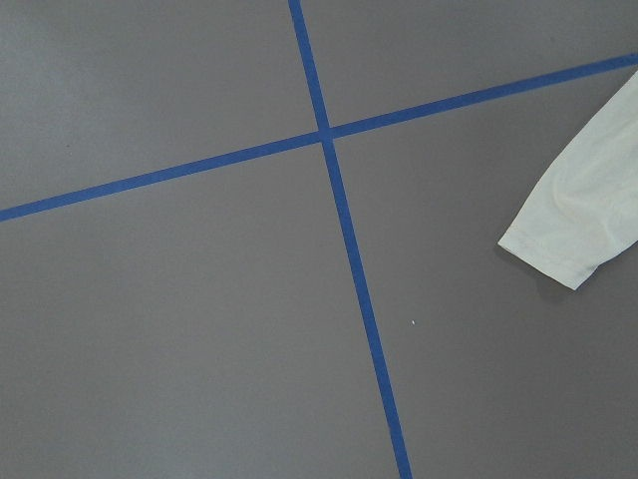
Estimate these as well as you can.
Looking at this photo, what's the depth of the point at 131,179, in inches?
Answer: 16.1
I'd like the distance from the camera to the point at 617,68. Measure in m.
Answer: 0.386
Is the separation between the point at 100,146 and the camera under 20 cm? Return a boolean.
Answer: false
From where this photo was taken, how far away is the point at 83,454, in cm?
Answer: 40.5
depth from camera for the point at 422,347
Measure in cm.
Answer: 38.8
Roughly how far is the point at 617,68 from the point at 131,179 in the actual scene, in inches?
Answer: 16.8
